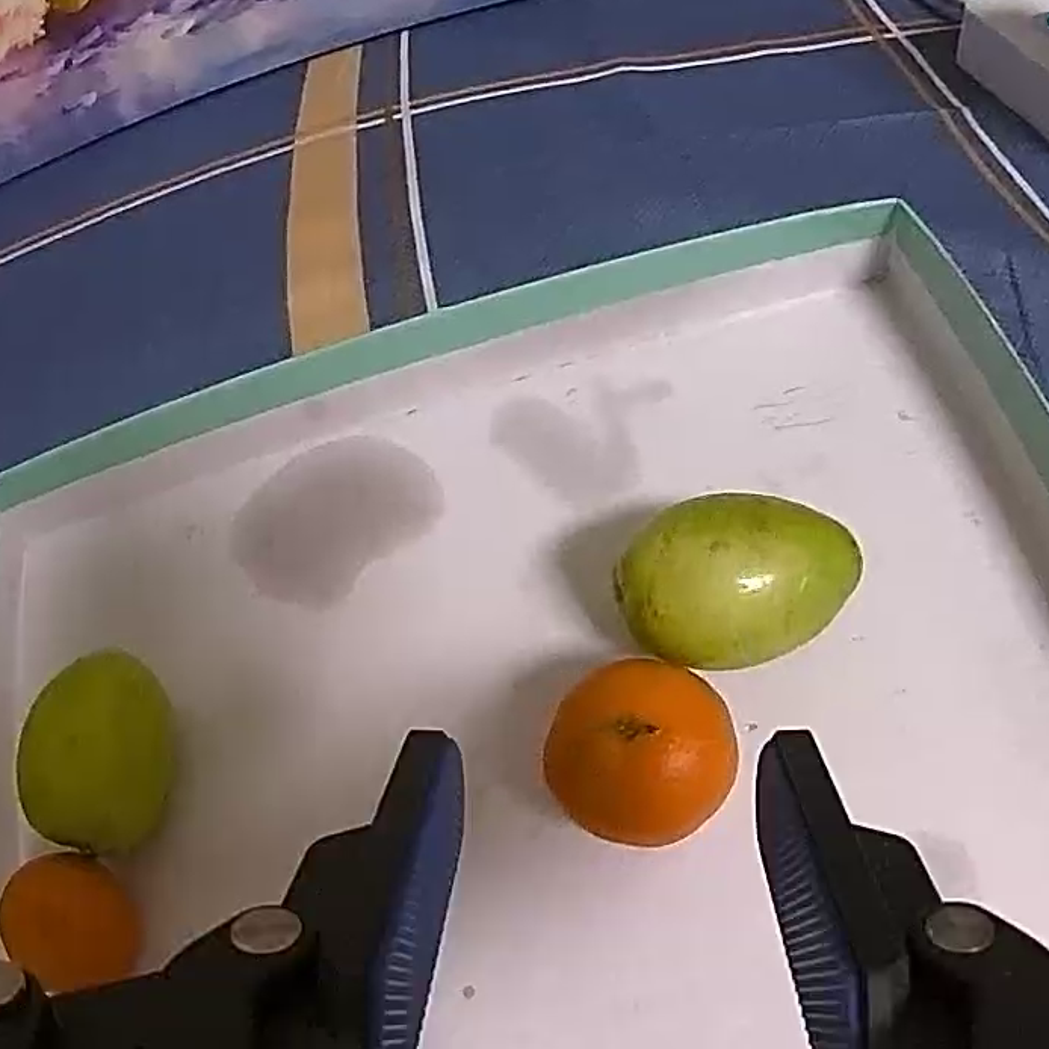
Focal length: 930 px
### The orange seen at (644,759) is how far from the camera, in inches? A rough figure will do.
7

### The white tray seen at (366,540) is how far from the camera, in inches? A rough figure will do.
9

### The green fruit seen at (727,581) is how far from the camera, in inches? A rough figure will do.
7

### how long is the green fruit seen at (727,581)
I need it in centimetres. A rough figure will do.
5

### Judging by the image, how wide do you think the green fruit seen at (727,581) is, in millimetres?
36

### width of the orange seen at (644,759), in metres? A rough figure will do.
0.04

